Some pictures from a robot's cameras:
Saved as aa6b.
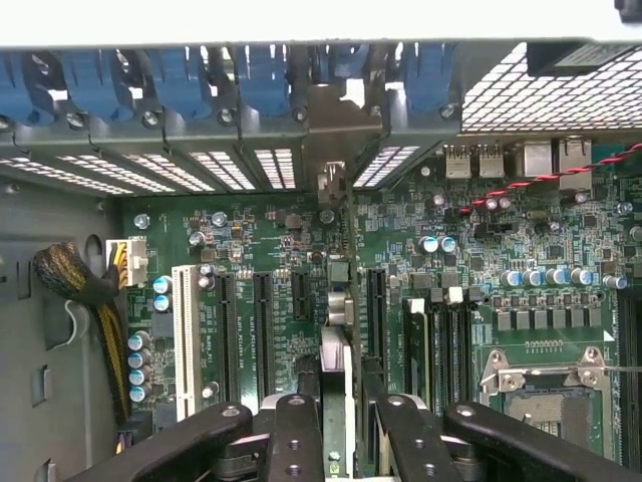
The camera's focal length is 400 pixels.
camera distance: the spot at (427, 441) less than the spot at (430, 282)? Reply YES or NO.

YES

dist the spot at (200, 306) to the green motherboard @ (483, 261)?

0.157 meters

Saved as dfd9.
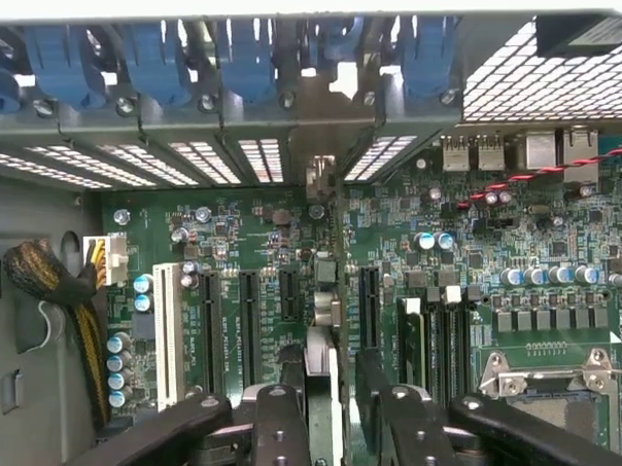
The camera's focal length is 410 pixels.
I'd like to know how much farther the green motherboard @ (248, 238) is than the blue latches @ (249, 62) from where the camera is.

0.120 meters

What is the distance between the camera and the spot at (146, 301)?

0.200 meters

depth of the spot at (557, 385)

0.212 meters

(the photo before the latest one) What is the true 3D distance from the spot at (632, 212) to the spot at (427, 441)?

0.218 meters

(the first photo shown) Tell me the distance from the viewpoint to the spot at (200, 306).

0.212 meters

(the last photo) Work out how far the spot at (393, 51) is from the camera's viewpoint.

0.098 meters

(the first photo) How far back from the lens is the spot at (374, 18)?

0.068 meters

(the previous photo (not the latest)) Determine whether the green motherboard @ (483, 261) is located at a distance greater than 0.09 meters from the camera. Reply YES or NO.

YES

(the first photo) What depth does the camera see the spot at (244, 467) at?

0.094 meters

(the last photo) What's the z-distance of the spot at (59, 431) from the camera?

0.173 meters

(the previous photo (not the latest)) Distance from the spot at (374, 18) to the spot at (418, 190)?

0.158 meters

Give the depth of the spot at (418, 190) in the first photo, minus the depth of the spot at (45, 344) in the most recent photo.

0.052 meters

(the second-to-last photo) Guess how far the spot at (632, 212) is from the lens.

0.224 meters

